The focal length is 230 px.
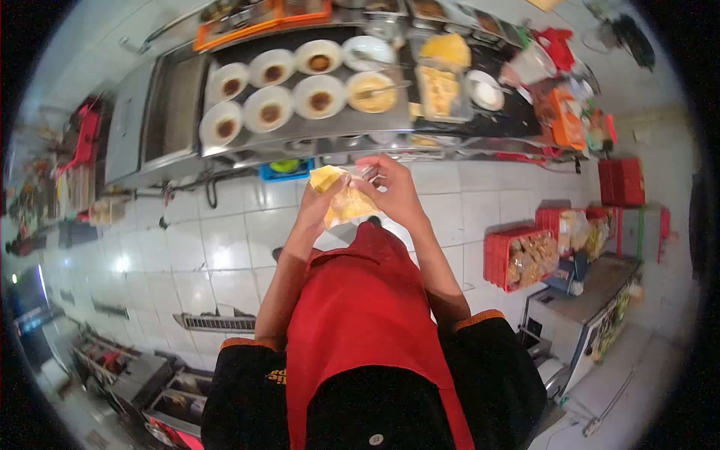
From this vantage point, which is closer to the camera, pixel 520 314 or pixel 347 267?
pixel 347 267

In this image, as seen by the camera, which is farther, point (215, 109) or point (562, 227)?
point (562, 227)

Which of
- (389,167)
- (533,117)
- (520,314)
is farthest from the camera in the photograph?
(520,314)

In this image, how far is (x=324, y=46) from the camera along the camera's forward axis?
61.6 centimetres

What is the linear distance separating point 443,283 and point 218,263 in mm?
1629

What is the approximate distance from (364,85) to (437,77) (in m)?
0.273

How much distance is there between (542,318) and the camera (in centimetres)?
154.1

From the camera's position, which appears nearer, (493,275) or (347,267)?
(347,267)

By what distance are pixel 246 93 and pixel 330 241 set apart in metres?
0.944

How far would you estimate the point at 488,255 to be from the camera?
1.625m

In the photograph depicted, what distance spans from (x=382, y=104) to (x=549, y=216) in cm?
195.0

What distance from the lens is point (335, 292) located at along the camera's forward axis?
402mm

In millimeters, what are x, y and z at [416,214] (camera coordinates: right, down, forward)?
(103, -20, 379)

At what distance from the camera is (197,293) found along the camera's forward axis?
1.483 metres

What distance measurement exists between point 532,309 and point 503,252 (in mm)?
1019

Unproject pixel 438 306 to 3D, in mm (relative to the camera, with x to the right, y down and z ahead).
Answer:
(174, 168, 443)

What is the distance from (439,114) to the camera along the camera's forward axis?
0.677 meters

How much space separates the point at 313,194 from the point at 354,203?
7.9 centimetres

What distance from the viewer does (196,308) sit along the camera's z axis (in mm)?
1477

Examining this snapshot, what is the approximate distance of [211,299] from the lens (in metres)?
1.503

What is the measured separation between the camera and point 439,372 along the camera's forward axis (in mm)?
213

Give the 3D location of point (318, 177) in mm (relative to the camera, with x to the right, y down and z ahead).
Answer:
(-69, -92, 426)

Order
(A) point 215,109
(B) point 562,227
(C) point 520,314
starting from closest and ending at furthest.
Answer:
(A) point 215,109, (B) point 562,227, (C) point 520,314
